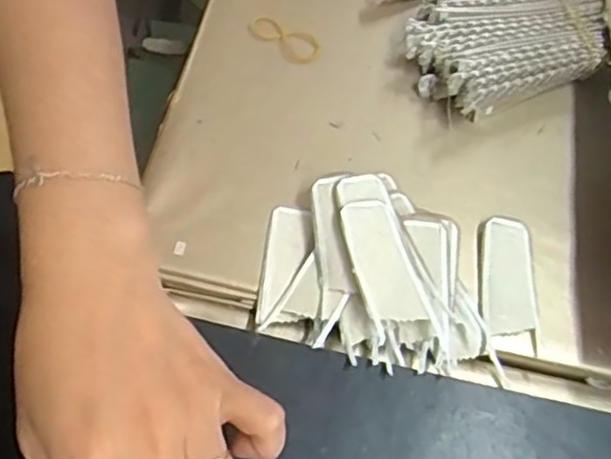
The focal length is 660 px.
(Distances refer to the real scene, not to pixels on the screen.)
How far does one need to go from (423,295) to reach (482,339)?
46mm

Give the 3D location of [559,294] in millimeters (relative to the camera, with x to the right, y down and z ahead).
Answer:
(146, 37, 375)

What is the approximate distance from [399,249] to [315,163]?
0.264 ft

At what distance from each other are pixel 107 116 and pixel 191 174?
0.096m

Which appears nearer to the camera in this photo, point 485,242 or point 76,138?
point 76,138

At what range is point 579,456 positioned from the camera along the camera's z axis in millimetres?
319

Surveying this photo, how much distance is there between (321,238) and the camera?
35.5 cm

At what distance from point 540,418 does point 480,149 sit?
16.9cm

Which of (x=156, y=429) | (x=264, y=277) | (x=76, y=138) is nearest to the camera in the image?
(x=156, y=429)

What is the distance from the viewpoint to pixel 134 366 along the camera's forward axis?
0.814ft

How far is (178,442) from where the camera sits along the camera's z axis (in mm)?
244

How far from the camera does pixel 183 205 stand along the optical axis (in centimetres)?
37.0

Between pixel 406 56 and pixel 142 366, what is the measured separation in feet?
0.897

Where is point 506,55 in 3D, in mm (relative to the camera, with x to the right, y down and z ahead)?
(128, -110, 415)

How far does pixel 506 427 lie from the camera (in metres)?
0.319

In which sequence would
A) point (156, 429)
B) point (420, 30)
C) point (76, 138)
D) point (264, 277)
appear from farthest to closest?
1. point (420, 30)
2. point (264, 277)
3. point (76, 138)
4. point (156, 429)

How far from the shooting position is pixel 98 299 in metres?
0.256

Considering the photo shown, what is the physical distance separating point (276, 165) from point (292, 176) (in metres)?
0.011

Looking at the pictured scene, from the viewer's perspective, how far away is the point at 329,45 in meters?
0.439

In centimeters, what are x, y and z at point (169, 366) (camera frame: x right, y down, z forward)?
(-5.3, 5.3, 25.6)

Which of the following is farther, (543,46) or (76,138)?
(543,46)

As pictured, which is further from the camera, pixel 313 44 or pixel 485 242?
pixel 313 44

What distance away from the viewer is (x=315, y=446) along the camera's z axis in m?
0.304
